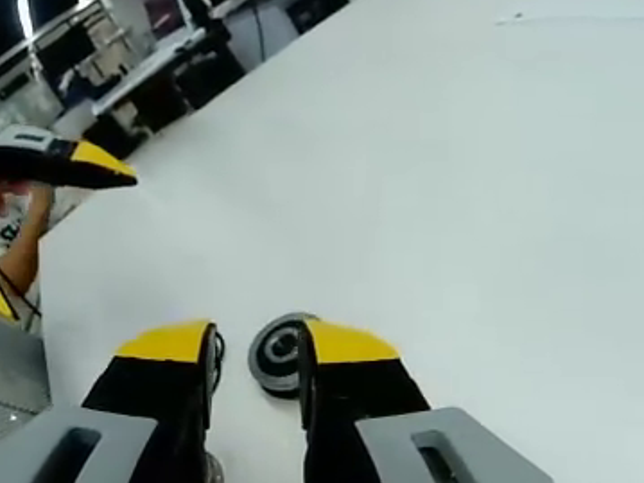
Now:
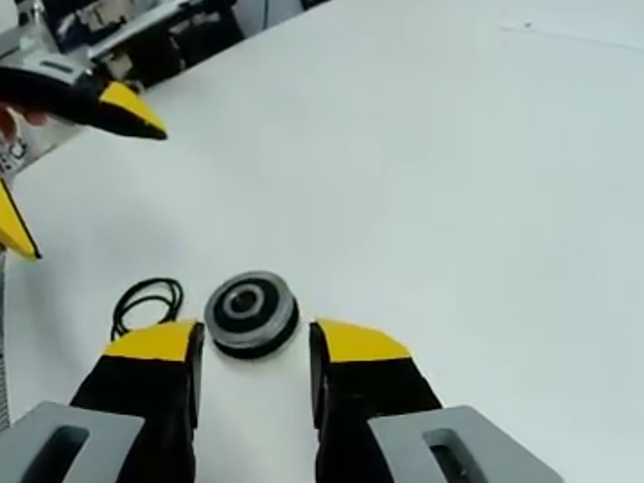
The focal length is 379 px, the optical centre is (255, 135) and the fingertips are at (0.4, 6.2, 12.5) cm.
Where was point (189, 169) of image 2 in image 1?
[202, 211]
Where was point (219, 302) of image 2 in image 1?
[261, 347]
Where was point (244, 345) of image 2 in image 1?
[287, 388]
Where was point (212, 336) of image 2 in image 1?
[256, 381]
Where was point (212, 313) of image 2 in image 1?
[255, 356]
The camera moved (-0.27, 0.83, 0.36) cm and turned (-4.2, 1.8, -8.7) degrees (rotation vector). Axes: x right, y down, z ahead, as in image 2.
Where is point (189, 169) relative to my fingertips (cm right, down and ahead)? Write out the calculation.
Same point in image 1: (202, 211)
Lens distortion: small
Corrected for the turn = (202, 211) rotated by (4.2, -1.8, 8.7) degrees = (182, 173)
Disparity in x = 182 − 189 = -7 px, too small to triangulate
Depth ≈ 33.1 cm
Right of the camera = (x − centre x) × depth / focal length = (189 − 255) × 33.1 / 379 = -5.8 cm
Down from the camera = (y − centre y) × depth / focal length = (169 − 135) × 33.1 / 379 = 3.0 cm
Offset = (right, down, depth) − fingertips = (-5.8, 3.0, 33.1) − (0.4, 6.2, 12.5) = (-6.2, -3.2, 20.6) cm
Between the fingers? no
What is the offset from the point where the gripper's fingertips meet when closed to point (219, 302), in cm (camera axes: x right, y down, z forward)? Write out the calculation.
Same point in image 1: (261, 347)
Lens distortion: too large to triangulate
Depth ≈ 16.5 cm
Right of the camera ≈ -1.7 cm
Down from the camera ≈ 7.8 cm
Offset = (right, down, depth) − fingertips = (-1.7, 7.8, 16.5) − (0.4, 6.2, 12.5) = (-2.1, 1.6, 4.0) cm
Between the fingers? no
